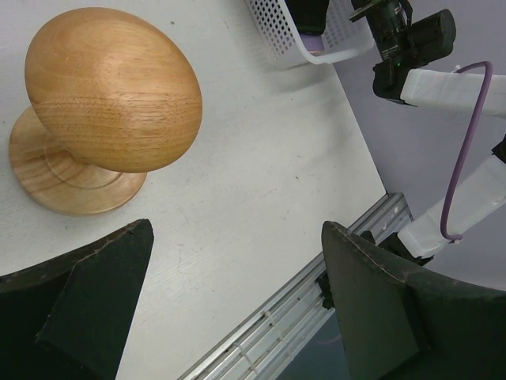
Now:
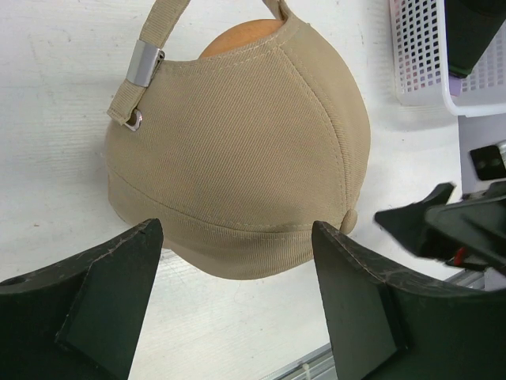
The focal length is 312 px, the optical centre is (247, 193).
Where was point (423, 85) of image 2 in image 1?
[286, 47]
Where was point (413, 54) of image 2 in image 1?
[270, 25]
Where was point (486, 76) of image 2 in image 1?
[341, 30]
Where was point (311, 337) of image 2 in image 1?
[263, 285]
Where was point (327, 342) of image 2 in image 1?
[280, 286]
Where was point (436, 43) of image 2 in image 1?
[281, 12]
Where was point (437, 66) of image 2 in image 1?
[289, 28]
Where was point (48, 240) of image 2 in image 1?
out of view
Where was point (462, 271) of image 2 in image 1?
[384, 195]
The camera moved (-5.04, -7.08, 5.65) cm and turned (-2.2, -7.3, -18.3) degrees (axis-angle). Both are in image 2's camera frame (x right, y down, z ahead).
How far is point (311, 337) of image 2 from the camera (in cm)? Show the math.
Same point in image 1: (263, 285)
Lens distortion: small
Without the rotation = (263, 285) rotated by (2.2, 7.3, 18.3) degrees = (274, 280)
Shift in y = 280 - 337 = -57 px
Pixels from centre = 280 - 193 = 87 px
Depth = (focal length · move down - pixels from centre · move ahead) / shift = (312 · (-7.08) - 87 · 5.65) / (-57) = (-2208.96 - 491.55) / (-57) = -2700.51 / (-57) = 47.4 cm
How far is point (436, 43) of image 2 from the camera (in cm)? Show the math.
Same point in image 1: (281, 12)
Lens distortion: small
Without the rotation = (281, 12) rotated by (2.2, 7.3, 18.3) degrees = (384, 17)
Shift in x = 384 - 436 = -52 px
Pixels from centre = 384 - 247 = 137 px
Depth = (focal length · move right - pixels from centre · move ahead) / shift = (312 · (-5.04) - 137 · 5.65) / (-52) = (-1572.48 - 774.05) / (-52) = -2346.53 / (-52) = 45.1 cm
